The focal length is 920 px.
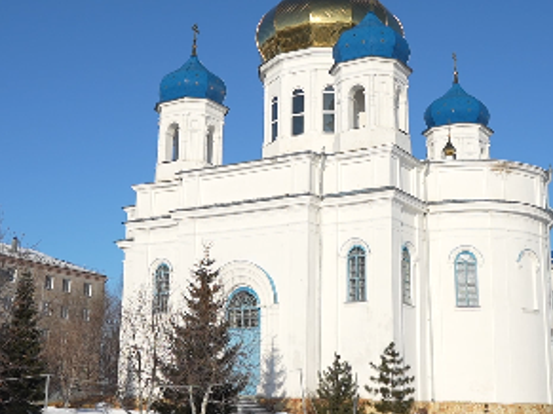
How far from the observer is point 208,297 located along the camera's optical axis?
23.4 meters

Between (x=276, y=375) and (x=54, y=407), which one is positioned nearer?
(x=276, y=375)

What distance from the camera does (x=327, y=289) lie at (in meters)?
27.1

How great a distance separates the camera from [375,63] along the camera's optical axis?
92.0 feet

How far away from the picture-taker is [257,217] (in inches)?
1109

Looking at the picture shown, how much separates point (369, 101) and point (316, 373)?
27.4 feet

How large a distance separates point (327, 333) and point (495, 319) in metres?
5.17

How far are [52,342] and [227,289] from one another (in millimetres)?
23057

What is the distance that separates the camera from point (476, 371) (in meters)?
27.5

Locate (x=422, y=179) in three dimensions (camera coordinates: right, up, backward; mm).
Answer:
(4621, 872, -29055)

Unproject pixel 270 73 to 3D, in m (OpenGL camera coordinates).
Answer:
(-0.20, 4.68, -32.07)

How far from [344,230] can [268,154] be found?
507 cm

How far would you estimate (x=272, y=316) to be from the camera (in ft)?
89.8

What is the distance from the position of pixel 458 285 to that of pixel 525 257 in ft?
7.80

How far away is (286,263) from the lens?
2741 centimetres

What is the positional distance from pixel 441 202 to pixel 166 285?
369 inches

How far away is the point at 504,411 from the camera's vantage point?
89.5 ft

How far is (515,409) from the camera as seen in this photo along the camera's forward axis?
89.8ft

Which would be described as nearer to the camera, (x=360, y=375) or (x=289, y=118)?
(x=360, y=375)

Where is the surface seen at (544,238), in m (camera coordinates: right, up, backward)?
(8.68, -1.01, -29.86)
